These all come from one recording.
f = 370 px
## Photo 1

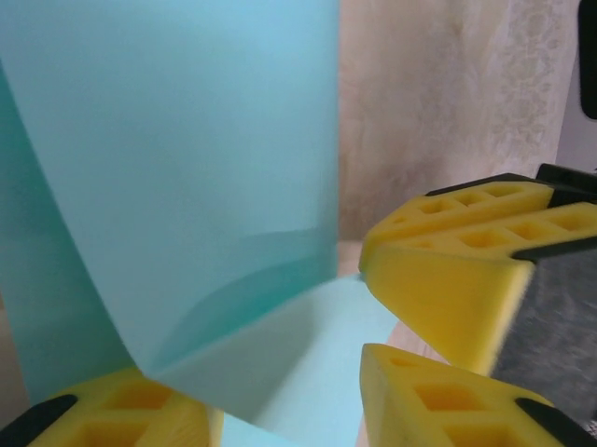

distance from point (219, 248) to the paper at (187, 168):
2 centimetres
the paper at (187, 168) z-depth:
9 centimetres
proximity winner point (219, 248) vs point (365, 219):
point (219, 248)
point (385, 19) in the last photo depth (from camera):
13 centimetres
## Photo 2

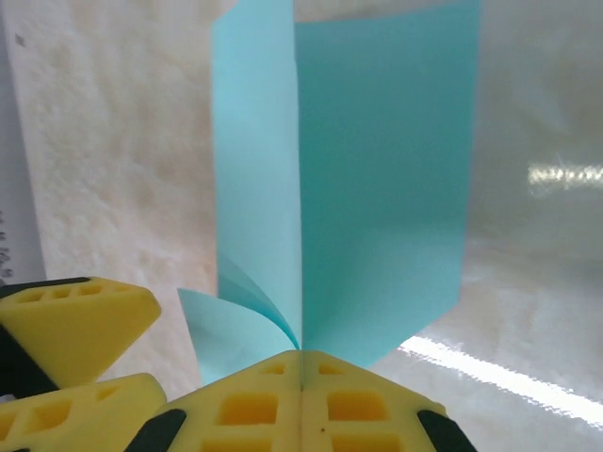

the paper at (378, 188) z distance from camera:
14 centimetres
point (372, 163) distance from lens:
14 centimetres
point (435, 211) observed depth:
12 centimetres
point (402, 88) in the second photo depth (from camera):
12 centimetres
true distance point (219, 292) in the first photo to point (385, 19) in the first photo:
11 centimetres
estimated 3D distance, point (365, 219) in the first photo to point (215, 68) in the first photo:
8 centimetres
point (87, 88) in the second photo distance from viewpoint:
31 centimetres
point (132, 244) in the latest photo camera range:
30 centimetres
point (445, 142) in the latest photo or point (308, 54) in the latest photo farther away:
point (308, 54) in the latest photo
